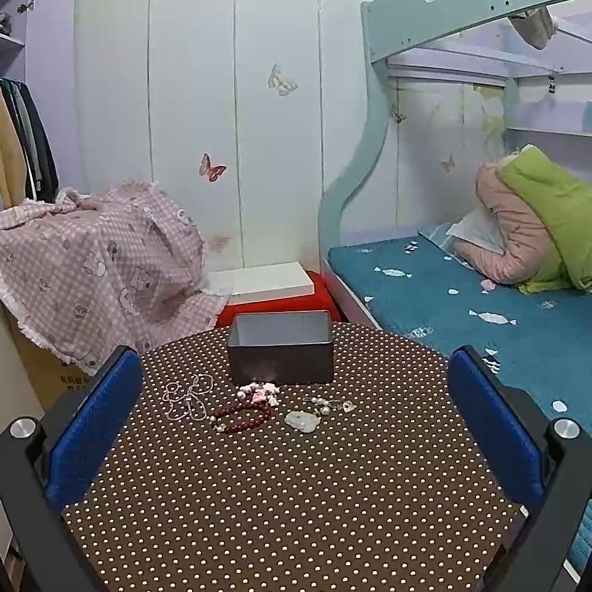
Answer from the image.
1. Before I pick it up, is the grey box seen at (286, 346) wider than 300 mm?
no
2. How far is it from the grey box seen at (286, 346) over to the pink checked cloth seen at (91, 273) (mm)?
720
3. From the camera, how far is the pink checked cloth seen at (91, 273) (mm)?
943
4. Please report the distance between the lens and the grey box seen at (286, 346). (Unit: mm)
484
